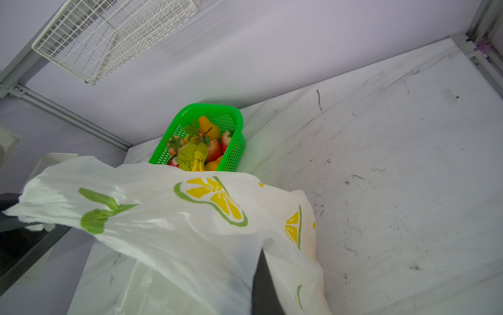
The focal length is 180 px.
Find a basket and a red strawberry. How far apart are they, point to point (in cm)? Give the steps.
Basket: at (224, 115), depth ≈ 48.0 cm
Red strawberry: at (213, 149), depth ≈ 45.8 cm
Gap across the image ≈ 9.0 cm
Depth gap = 48.0 - 45.8 = 2.2 cm
Total distance = √(gap across the image² + depth gap²) = √(9.0² + 2.2²) = 9.3 cm
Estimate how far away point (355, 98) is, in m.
0.42
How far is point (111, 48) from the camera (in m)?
0.36
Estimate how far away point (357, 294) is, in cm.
27.6
